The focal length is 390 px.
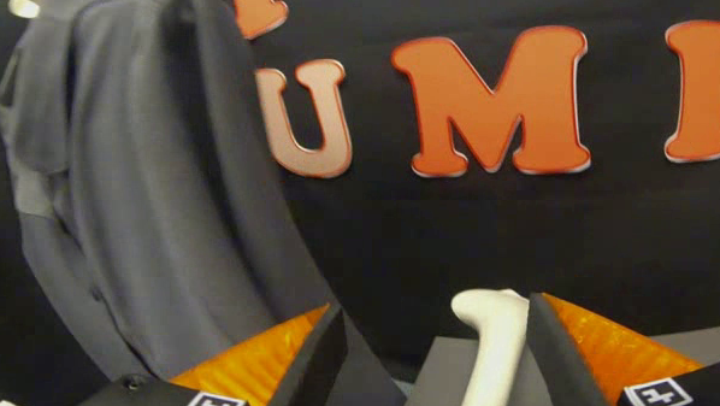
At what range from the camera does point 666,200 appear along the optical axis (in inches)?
27.39

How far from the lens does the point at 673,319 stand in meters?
0.81

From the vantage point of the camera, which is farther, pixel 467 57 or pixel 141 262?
pixel 467 57

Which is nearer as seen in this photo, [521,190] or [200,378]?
[200,378]

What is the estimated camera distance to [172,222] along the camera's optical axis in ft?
0.58

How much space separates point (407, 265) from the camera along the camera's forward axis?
1.10 meters

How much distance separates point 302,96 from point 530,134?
56.8 centimetres

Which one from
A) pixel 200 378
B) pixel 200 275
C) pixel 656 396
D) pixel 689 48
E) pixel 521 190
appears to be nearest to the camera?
pixel 656 396

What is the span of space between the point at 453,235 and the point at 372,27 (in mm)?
614

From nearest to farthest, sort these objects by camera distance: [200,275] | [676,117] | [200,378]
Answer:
[200,378], [200,275], [676,117]

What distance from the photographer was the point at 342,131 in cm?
97.0

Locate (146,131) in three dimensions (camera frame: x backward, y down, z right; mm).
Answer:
(-174, -35, -109)

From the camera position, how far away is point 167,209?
0.576 feet

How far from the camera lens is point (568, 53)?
2.115ft

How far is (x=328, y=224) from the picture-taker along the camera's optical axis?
1153mm

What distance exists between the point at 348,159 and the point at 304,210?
0.26 m

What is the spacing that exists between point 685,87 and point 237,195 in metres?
0.84

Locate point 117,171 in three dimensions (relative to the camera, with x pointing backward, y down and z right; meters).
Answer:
(-0.205, -0.015, -0.147)

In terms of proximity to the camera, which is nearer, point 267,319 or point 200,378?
point 200,378

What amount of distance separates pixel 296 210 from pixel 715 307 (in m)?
1.29

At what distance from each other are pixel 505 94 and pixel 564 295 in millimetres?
630

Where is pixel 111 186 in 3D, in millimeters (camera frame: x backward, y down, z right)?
(-213, -5, -158)

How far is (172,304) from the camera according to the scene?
0.22 m
